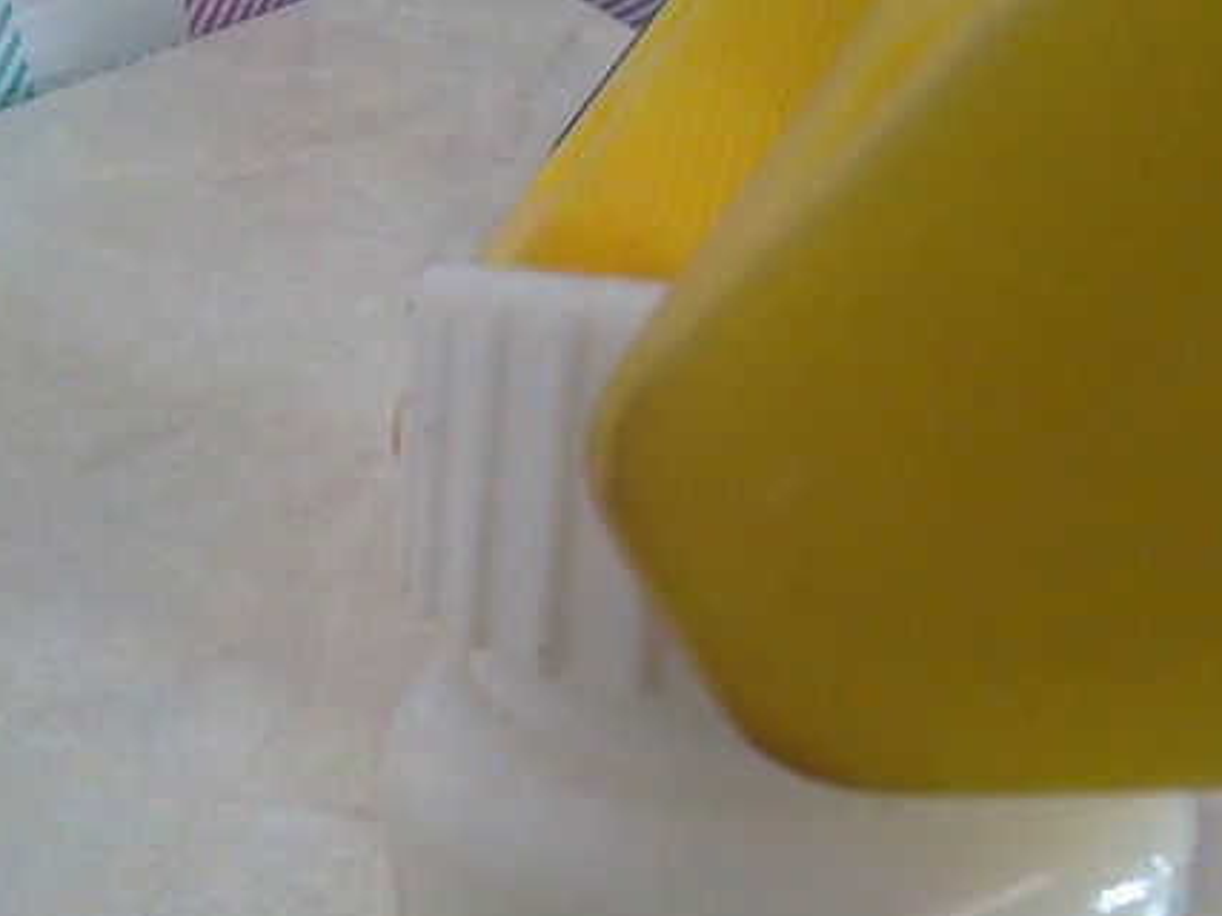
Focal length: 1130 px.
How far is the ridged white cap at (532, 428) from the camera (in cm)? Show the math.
Real size: about 1.8 cm
Edge pixels: (517, 271), (558, 681)
Size in pixels = sqrt((558 - 517)^2 + (681 - 271)^2) = 412 px
Distance from the camera = focal length * real size / size in pixels = 1130 * 1.8 / 412 = 4.9 cm
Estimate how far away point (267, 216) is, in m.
0.484
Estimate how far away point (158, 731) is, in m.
0.336
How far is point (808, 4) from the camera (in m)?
0.076
